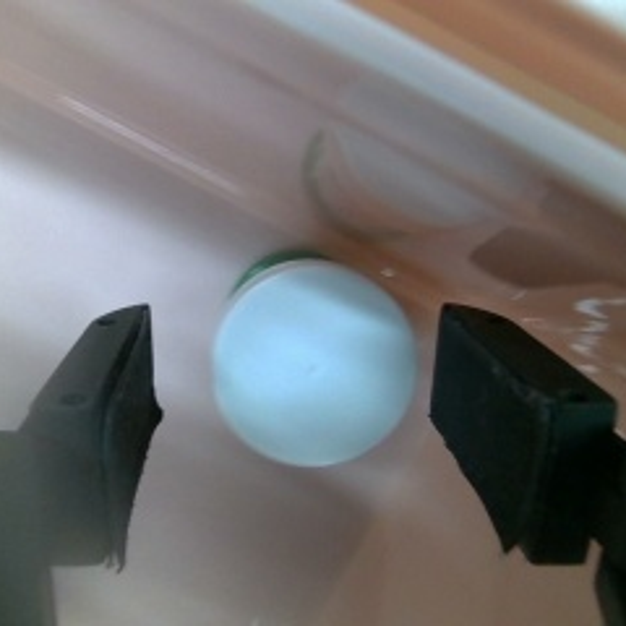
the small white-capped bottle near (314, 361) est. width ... 4 cm
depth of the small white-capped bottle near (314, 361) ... 11 cm
